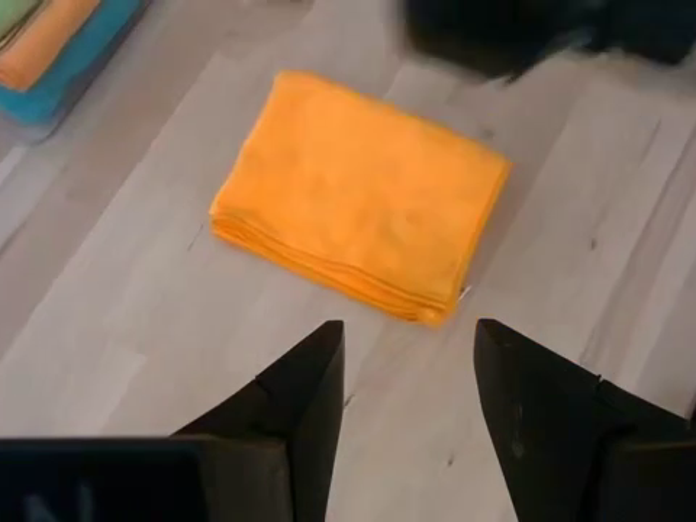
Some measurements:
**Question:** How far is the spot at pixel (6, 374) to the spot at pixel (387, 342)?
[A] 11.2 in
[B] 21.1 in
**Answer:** A

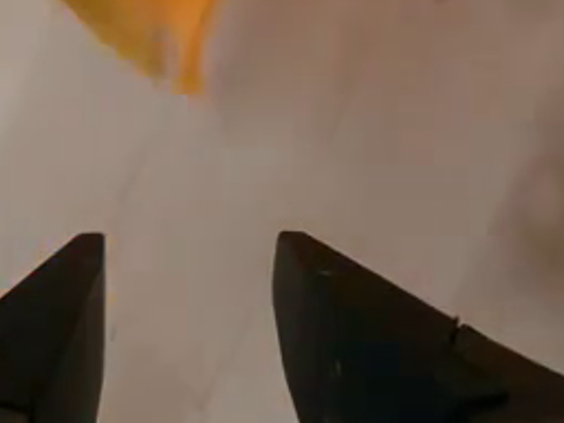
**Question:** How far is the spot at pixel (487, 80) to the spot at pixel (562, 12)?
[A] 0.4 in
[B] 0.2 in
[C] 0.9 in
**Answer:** C

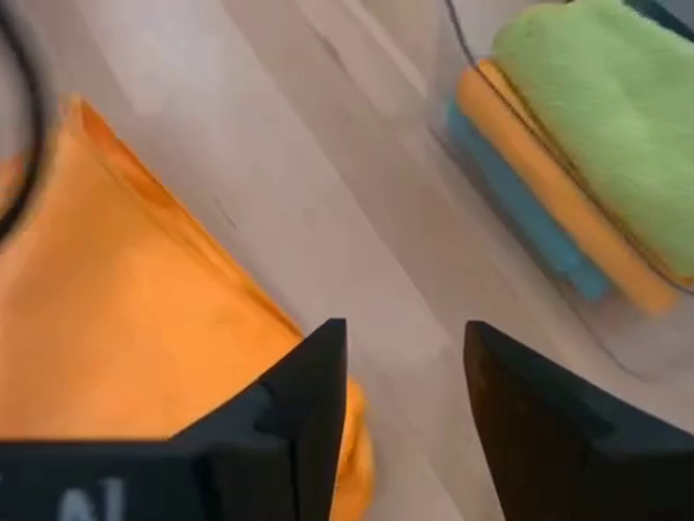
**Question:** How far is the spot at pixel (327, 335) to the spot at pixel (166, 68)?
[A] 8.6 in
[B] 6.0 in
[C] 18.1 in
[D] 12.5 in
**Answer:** D

